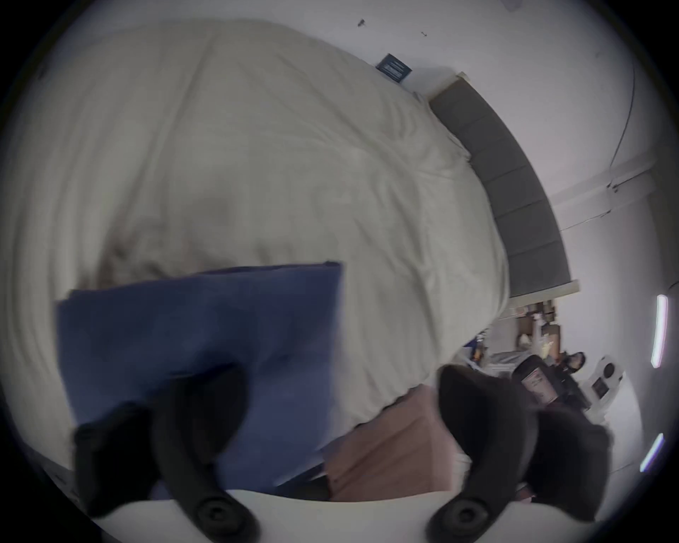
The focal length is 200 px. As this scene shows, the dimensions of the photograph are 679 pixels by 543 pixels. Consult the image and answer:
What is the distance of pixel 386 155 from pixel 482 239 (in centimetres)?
44.5

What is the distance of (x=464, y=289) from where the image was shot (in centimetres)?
41.0

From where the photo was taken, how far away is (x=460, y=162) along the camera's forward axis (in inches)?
24.30

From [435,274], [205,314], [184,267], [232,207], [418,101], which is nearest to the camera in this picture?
[205,314]

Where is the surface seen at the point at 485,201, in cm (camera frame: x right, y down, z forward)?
(57.4, -28.0, 63.2)

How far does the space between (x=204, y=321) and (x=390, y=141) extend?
1.469 ft

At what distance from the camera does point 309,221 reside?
0.211m

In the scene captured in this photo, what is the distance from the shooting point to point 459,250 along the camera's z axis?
0.429 meters

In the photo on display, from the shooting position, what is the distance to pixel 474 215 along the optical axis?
546 mm

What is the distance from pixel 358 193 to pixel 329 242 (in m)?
0.095

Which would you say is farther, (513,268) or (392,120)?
(513,268)

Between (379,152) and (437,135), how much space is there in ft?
1.698

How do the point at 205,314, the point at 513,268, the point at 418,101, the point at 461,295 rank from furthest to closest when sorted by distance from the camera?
the point at 418,101, the point at 513,268, the point at 461,295, the point at 205,314

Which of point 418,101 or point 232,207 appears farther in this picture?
point 418,101

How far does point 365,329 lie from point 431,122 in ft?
2.897

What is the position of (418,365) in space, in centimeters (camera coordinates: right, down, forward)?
(11.8, 13.9, 26.7)

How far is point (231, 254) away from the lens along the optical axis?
157 millimetres

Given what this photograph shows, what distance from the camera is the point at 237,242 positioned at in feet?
0.533

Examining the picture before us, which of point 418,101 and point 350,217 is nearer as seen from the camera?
point 350,217

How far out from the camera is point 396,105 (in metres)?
0.492

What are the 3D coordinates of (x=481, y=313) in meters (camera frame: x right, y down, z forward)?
(0.388, 0.113, 0.458)

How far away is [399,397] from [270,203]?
299 millimetres

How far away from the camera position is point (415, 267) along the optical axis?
0.985ft
